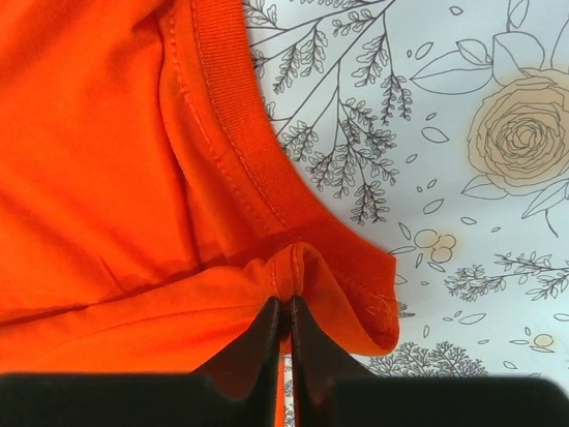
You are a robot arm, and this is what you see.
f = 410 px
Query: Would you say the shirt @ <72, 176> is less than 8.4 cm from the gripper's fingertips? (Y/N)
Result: N.
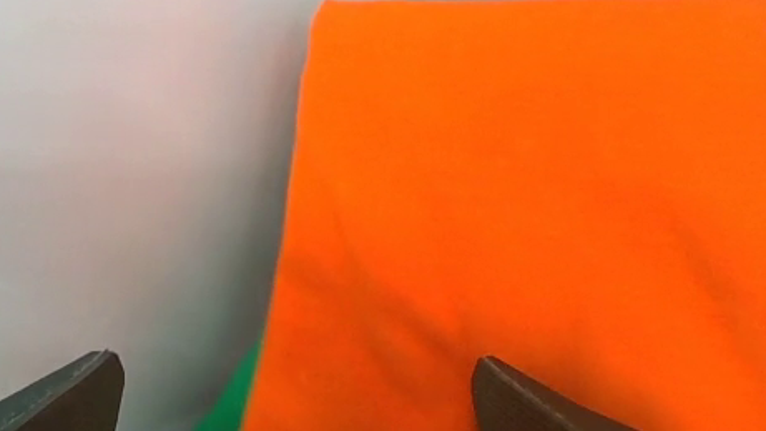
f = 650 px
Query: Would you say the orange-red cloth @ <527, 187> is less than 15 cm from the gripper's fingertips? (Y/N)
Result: Y.
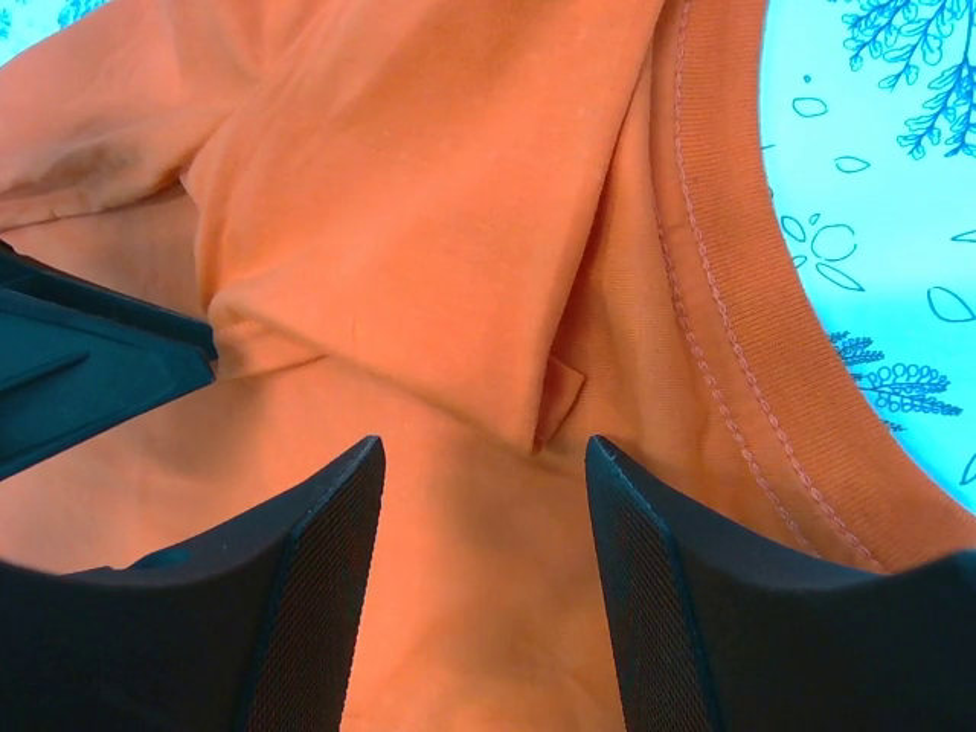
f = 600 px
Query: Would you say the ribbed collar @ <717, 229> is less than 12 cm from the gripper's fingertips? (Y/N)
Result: Y.
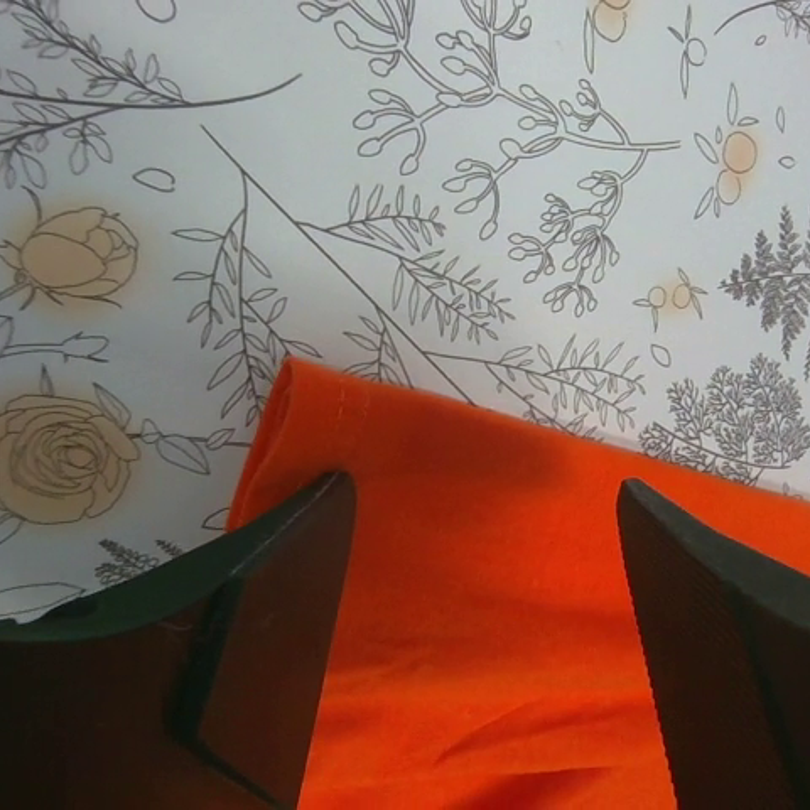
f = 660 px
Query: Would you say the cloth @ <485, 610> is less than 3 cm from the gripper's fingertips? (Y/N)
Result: N.
